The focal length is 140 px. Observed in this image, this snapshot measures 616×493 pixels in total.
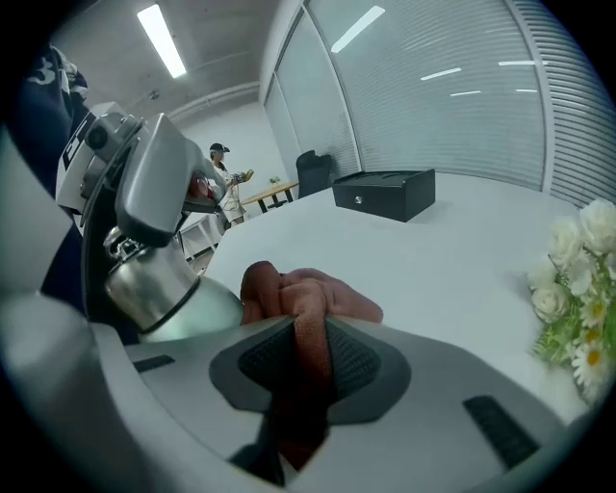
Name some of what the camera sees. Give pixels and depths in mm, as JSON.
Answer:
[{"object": "black box", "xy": [382, 192], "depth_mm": 267}, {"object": "reddish-brown cloth", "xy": [309, 295], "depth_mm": 115}]

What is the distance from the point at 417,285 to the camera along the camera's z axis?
0.14 meters

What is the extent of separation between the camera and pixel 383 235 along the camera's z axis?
0.24 m

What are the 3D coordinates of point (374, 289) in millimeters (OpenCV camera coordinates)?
(73, 52, 158)

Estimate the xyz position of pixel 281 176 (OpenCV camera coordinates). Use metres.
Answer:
(-0.615, -1.363, 2.749)

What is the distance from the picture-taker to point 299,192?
162.8cm

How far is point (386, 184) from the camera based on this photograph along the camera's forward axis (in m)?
0.26

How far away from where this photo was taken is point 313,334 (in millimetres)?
95

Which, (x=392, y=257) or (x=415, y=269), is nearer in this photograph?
(x=415, y=269)

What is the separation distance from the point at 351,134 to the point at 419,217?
1.02 metres

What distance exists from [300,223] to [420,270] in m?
0.32

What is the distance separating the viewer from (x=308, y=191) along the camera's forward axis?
4.982 feet

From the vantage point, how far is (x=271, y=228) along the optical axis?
0.46 m

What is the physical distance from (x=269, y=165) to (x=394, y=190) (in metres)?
2.94

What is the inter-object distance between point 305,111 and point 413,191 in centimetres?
168.1

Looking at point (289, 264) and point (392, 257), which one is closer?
point (392, 257)

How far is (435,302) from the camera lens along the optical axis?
11.5 centimetres

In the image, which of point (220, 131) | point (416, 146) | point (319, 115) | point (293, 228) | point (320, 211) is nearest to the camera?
point (293, 228)
